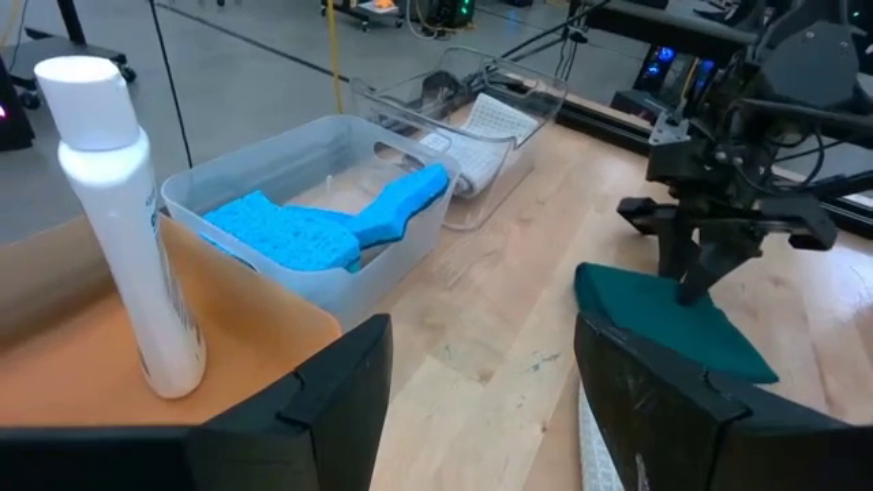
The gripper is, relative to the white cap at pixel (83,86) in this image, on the right.
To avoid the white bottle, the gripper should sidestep right.
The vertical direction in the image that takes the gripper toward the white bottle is up.
